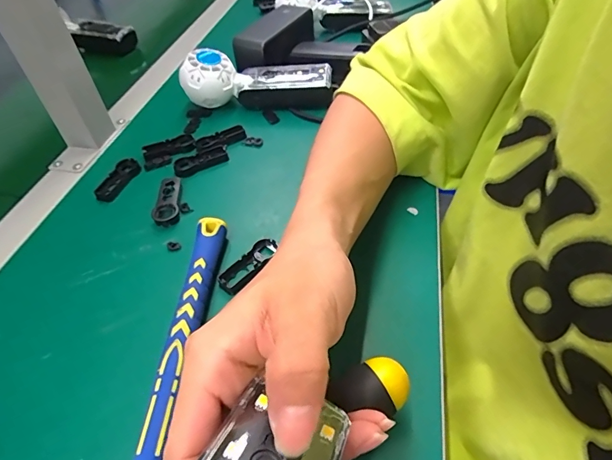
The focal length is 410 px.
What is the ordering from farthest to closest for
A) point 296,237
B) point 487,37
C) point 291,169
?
point 291,169
point 487,37
point 296,237

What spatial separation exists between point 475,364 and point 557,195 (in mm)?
164

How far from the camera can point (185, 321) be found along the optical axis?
274mm

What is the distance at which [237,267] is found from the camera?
0.321m

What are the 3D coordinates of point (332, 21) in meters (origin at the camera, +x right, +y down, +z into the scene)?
(0.039, -0.312, 0.612)

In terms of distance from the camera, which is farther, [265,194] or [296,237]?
[265,194]

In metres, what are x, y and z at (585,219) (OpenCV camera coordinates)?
(0.154, -0.006, 0.225)

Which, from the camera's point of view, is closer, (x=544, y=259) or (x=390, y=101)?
(x=544, y=259)

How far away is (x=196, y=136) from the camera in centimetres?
44.3

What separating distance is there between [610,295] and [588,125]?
0.090 m

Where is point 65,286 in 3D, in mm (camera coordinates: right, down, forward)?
(-185, 43, 319)

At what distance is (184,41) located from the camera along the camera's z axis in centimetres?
63.2

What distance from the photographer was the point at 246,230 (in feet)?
1.153

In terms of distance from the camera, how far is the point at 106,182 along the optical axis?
394 millimetres

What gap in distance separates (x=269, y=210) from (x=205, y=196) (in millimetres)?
66

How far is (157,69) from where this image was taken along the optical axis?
0.574 meters

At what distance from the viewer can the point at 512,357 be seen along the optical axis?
1.001 feet

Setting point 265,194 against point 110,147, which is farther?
point 110,147

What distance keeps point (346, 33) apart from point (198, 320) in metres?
0.453

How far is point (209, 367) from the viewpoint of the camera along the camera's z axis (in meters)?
0.159

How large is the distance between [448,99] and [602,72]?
0.358 feet

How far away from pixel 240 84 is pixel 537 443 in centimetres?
43.0

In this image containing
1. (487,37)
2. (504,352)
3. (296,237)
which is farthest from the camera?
(504,352)
